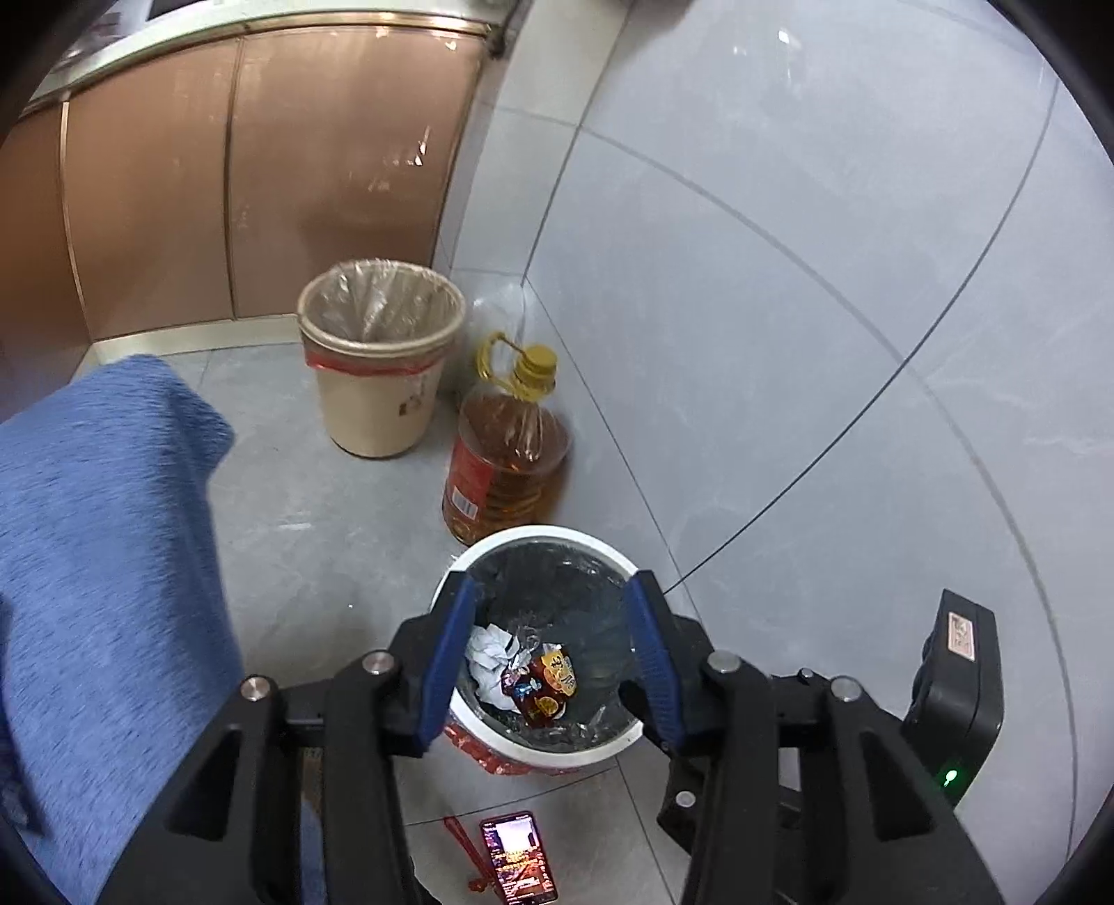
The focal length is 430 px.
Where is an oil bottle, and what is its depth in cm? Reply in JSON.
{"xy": [509, 453], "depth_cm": 55.8}
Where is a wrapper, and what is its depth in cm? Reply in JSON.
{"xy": [551, 686], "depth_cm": 48.3}
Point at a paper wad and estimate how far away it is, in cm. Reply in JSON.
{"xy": [491, 651], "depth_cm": 50.5}
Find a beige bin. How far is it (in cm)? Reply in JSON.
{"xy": [380, 363], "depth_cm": 54.9}
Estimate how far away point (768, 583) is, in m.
0.320
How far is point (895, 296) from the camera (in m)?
0.198
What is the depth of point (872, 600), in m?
0.230
